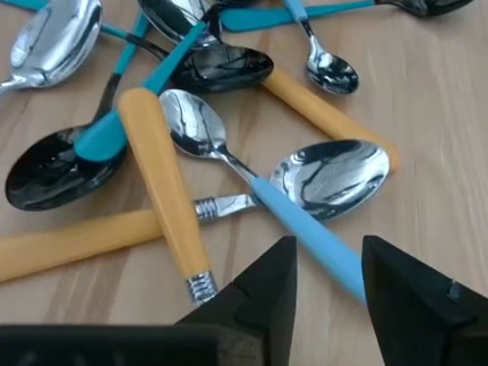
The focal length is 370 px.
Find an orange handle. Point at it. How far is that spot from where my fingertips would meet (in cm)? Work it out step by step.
Where the fingertips would meet: at (327, 248), depth ≈ 10.9 cm
Orange handle: at (138, 105), depth ≈ 17.1 cm
Ahead = object depth - fingertip depth = 17.1 - 10.9 = 6.2 cm
Right of the fingertips ≈ -8.2 cm
Down from the fingertips ≈ -5.6 cm
Distance = sqrt(ahead^2 + right^2 + down^2) = sqrt(6.2^2 + (-8.2)^2 + (-5.6)^2) = 11.7 cm
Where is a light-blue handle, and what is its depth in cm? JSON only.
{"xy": [334, 256], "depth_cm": 16.3}
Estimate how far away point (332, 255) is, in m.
0.163
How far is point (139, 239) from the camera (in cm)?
16.5
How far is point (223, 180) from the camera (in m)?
0.188
